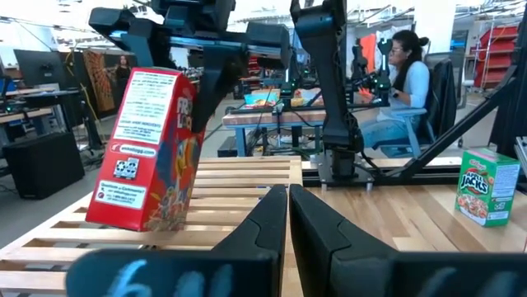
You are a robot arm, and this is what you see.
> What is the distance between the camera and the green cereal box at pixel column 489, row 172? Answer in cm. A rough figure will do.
About 45 cm.
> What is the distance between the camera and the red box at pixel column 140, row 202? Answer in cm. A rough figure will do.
About 19 cm.
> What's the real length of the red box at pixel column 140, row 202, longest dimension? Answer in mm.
I make the red box at pixel column 140, row 202 about 119 mm.
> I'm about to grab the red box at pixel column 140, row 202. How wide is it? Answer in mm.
Probably around 77 mm.
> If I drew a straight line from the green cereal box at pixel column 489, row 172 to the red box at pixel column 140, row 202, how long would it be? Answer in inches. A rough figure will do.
approx 21 in
